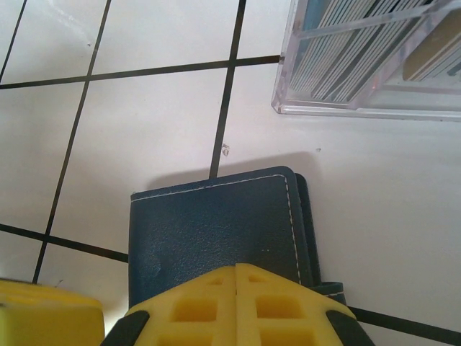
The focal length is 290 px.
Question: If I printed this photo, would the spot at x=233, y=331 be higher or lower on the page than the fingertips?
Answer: Lower.

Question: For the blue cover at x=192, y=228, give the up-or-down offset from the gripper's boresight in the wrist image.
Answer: Up by 4 millimeters.

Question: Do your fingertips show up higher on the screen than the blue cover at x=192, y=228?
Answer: No.

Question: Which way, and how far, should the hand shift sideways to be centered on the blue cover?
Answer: Left by 17 millimeters.

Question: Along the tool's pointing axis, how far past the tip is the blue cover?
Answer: 22 millimeters.

